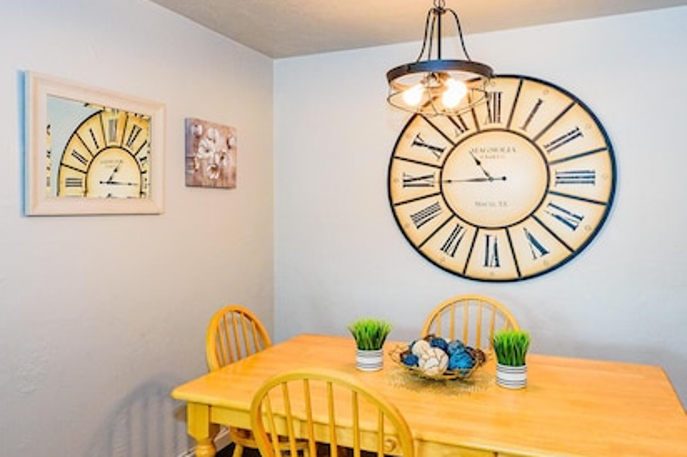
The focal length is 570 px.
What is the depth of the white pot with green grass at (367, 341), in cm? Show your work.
Endpoints: (370, 317), (370, 371)
Physical size ≈ 19.7 cm
Size in pixels = 371 - 317 = 54 px
Distance from the camera = focal length * physical size / size in pixels = 570 * 19.7 / 54 = 207.9 cm
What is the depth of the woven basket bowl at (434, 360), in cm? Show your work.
Endpoints: (394, 351), (478, 368)
Physical size ≈ 28.8 cm
Size in pixels = sqrt((478 - 394)^2 + (368 - 351)^2) = 86 px
Distance from the camera = focal length * physical size / size in pixels = 570 * 28.8 / 86 = 190.9 cm
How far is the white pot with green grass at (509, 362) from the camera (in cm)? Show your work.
Endpoints: (511, 328), (511, 388)
Physical size ≈ 20.1 cm
Size in pixels = 388 - 328 = 60 px
Distance from the camera = focal length * physical size / size in pixels = 570 * 20.1 / 60 = 190.9 cm
